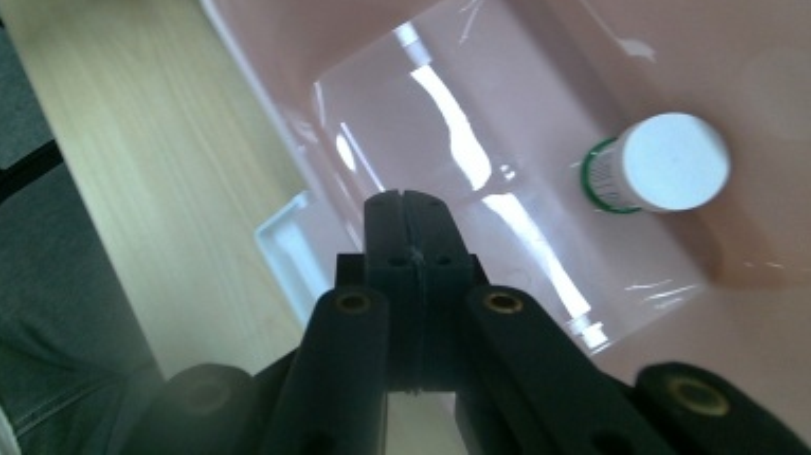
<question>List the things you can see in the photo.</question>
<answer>A black gripper, a shiny pinkish bin, a small white-capped container with a green edge, a light wooden surface and some dark fabric are in view.</answer>
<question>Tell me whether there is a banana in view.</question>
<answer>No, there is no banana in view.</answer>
<question>Quick check: width of the small bottle near [668, 159]? Answer in a sentence.</question>
<answer>It's about 38 mm across.</answer>
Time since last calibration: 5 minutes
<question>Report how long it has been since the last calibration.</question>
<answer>It has been 5 minutes since the last calibration.</answer>
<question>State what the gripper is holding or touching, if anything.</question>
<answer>Nothing; its jaws look empty.</answer>
<question>Tell me how long the small bottle near [668, 159] is, end to end. Tell me briefly.</question>
<answer>Probably 67 mm.</answer>
